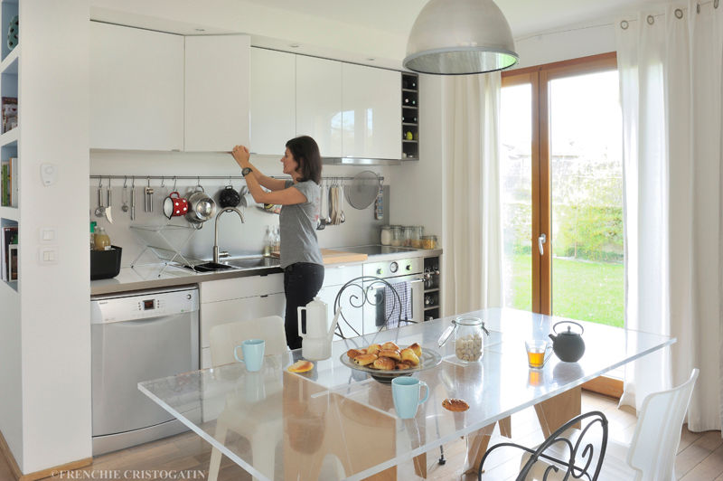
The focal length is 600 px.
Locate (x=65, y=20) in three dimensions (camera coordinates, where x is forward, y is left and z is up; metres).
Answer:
(2.74, 1.36, 1.01)

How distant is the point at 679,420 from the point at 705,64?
7.81 feet

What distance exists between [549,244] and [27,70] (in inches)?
130

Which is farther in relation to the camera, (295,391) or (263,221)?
(263,221)

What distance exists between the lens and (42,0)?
8.77 feet

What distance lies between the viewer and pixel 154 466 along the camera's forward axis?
2896 millimetres

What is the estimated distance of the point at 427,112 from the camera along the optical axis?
15.2 ft

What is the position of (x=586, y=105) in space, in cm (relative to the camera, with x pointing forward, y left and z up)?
(398, -150, 90)

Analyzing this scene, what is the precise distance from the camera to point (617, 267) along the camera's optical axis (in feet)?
12.8

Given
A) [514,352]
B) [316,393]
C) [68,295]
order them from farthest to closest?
[68,295]
[514,352]
[316,393]

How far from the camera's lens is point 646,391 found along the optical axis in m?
3.53

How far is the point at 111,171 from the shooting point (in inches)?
140

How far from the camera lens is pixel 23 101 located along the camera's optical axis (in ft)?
8.69

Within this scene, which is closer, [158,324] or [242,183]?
[158,324]

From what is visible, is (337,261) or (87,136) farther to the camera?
(337,261)

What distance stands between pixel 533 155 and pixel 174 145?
7.96 feet

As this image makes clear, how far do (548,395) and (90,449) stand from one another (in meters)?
2.25

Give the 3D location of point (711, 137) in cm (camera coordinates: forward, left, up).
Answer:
(328, -193, 56)

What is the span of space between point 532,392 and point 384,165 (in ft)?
10.3

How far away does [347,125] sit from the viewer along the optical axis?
168 inches

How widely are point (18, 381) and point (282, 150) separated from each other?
6.55 feet

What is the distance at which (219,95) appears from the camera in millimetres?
3545

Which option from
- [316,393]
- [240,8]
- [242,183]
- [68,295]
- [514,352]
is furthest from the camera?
[242,183]
